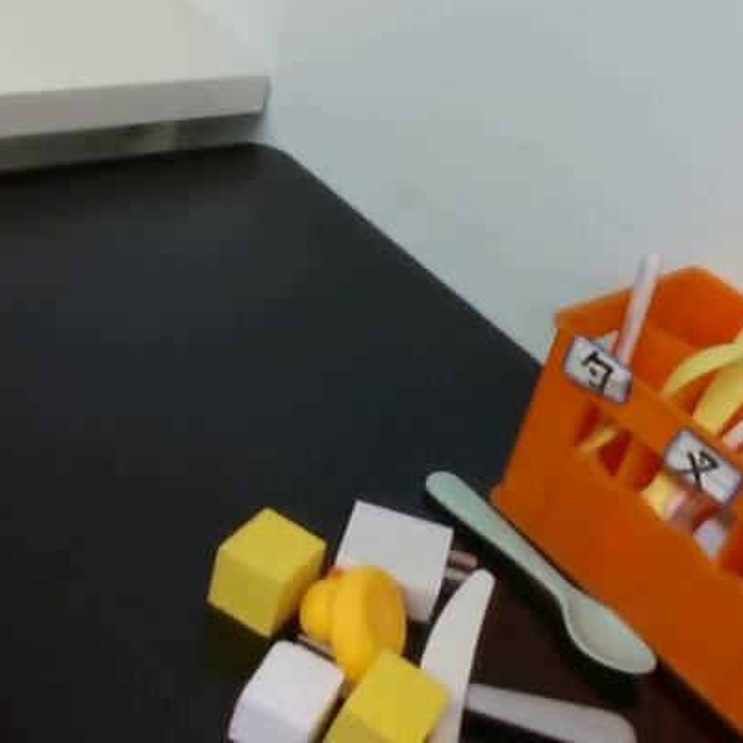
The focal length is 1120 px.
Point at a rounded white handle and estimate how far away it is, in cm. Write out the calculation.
Location: (445, 488)
Opposite edges: (430, 475), (566, 589)
Size in pixels = sqrt((566 - 430)^2 + (589 - 475)^2) = 177 px
Actual size ≈ 9.4 cm
Depth = focal length * actual size / size in pixels = 1120 * 9.4 / 177 = 59.5 cm
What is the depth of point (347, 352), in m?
0.676
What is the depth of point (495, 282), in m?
0.754
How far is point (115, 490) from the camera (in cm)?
53.9
